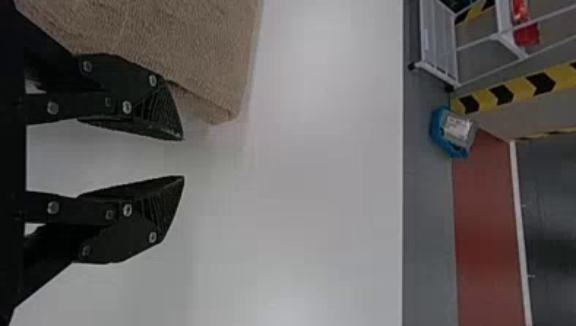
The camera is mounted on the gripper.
What's the camera depth reading for the spot at x=319, y=236? (Unit: metres)
Answer:
0.315
Camera distance of the spot at x=512, y=316? (Unit: metres)
Answer:
2.079
Please identify which of the spot at x=122, y=34 and the spot at x=350, y=145 is nearest the camera.
Answer:
spot at x=122, y=34
Straight-line distance, the spot at x=512, y=316 to the spot at x=249, y=34? (Unit: metres)
Answer:
2.604
Which is at less depth: the spot at x=477, y=73 or the spot at x=250, y=165?
Answer:
spot at x=250, y=165
I'd like the distance from the camera to the spot at x=249, y=34. (Unit: metres)
Answer:
0.286
